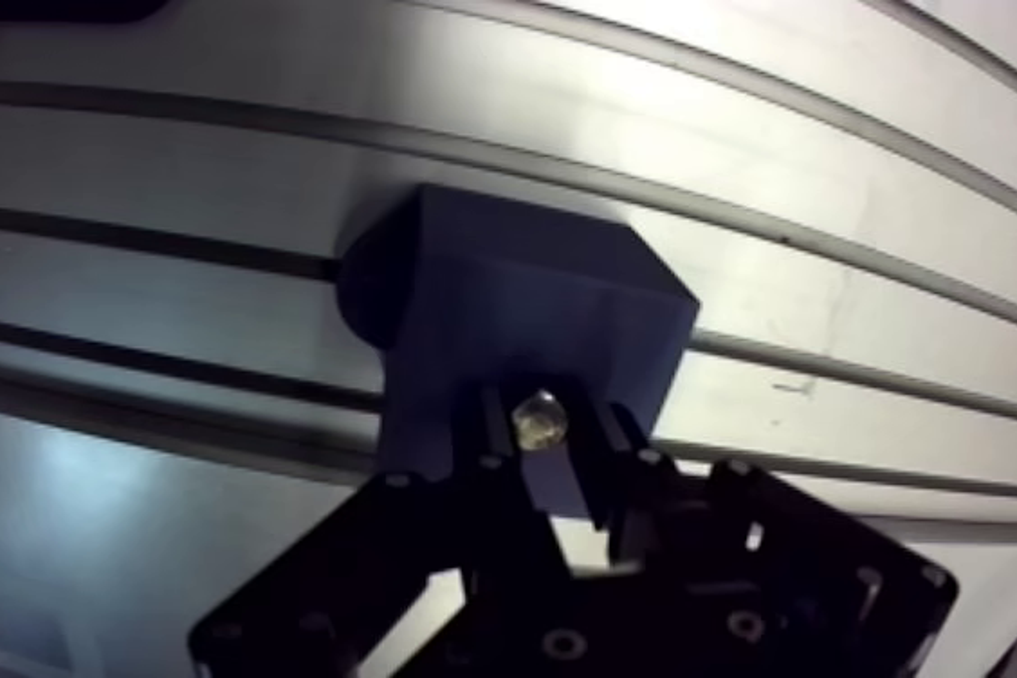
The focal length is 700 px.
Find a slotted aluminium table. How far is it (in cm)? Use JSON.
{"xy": [848, 271], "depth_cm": 23.6}
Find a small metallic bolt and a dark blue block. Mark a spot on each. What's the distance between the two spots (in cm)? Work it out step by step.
Small metallic bolt: pixel (538, 422), depth ≈ 17.4 cm
Dark blue block: pixel (523, 316), depth ≈ 17.1 cm
Gap in the image plane ≈ 2.7 cm
Depth gap = 17.4 - 17.1 = 0.3 cm
Total distance = sqrt(gap in the image plane^2 + depth gap^2) = sqrt(2.7^2 + 0.3^2) = 2.7 cm
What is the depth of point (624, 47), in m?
0.209
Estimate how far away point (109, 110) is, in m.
0.215
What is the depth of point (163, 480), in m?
0.266
